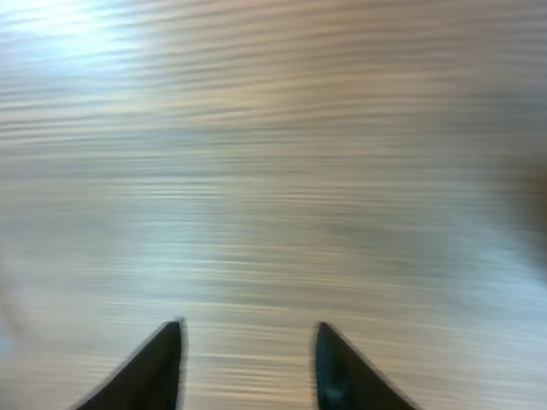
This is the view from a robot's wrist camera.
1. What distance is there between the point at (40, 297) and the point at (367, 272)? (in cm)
My estimate is 16.7cm.
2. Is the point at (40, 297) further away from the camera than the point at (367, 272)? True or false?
True.
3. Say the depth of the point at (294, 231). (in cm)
That's 14.5cm.
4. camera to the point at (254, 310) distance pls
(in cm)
That's 16.9cm.
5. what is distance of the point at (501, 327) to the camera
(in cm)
I'd say 15.4cm.
